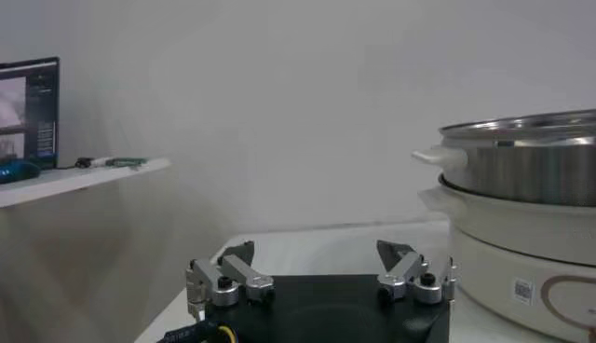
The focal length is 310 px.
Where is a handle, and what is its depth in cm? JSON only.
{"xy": [448, 157], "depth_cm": 35.8}
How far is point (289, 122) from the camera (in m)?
0.71
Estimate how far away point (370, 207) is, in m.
0.71
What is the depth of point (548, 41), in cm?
61.2
